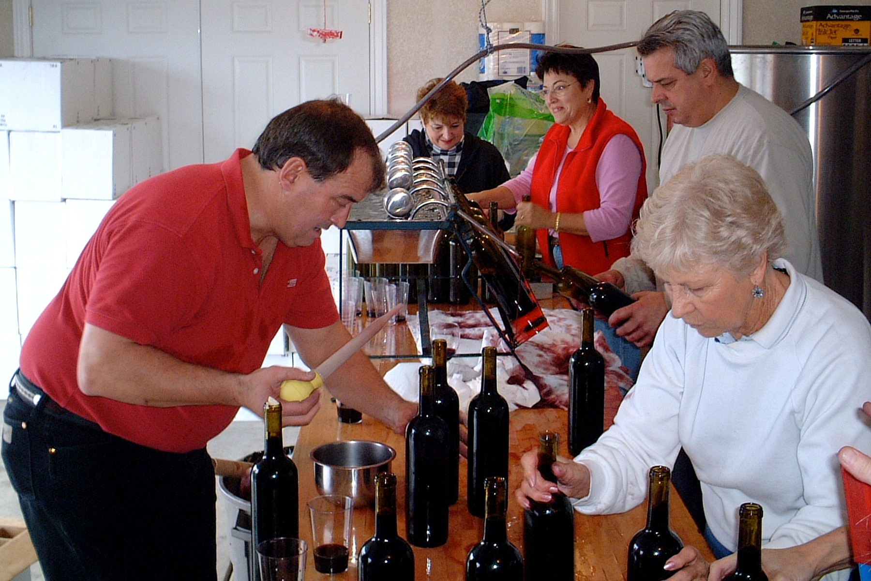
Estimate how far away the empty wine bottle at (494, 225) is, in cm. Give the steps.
Opposite edges: (496, 202), (485, 300)
Actual size ≈ 30.7 cm
Size in the image = √((496 - 485)² + (300 - 202)²) = 99 px
Focal length ≈ 880 px
Distance = focal length · actual size / size in the image = 880 · 30.7 / 99 = 272.9 cm
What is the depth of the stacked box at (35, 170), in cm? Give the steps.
Opposite edges: (35, 132), (35, 200)
Actual size ≈ 38.3 cm
Size in the image = 200 - 132 = 68 px
Distance = focal length · actual size / size in the image = 880 · 38.3 / 68 = 495.6 cm
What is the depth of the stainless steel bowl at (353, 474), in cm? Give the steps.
Opposite edges: (310, 457), (395, 457)
Actual size ≈ 15.7 cm
Size in the image = 395 - 310 = 85 px
Distance = focal length · actual size / size in the image = 880 · 15.7 / 85 = 162.5 cm
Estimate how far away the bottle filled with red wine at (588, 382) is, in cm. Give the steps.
Opposite edges: (586, 308), (586, 447)
Actual size ≈ 29.3 cm
Size in the image = 447 - 308 = 139 px
Distance = focal length · actual size / size in the image = 880 · 29.3 / 139 = 185.5 cm
